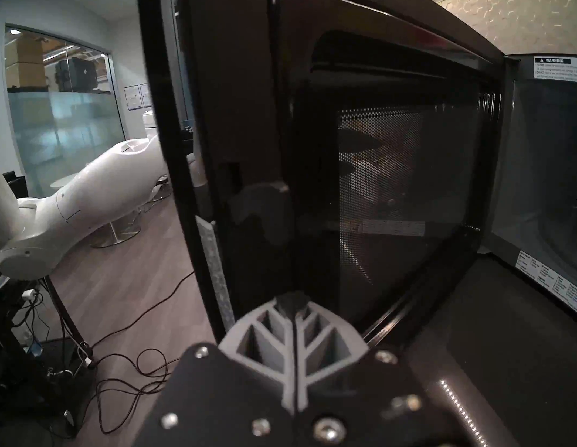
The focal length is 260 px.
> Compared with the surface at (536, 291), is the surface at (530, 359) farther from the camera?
no
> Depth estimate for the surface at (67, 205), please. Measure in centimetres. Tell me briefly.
Its depth is about 32.8 cm.
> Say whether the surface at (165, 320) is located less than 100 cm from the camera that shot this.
no
